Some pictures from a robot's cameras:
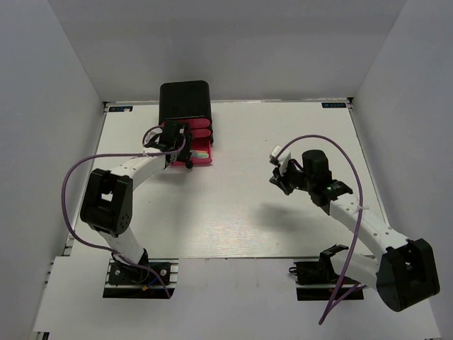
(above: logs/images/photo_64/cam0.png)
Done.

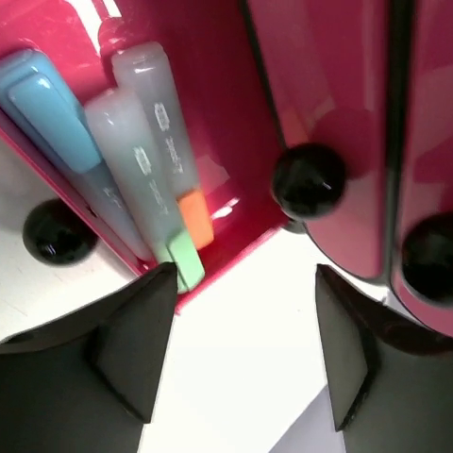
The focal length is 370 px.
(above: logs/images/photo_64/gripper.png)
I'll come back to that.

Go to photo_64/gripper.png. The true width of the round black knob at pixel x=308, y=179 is 3.0 cm.
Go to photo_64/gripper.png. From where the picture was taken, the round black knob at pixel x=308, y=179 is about 14.1 cm away.
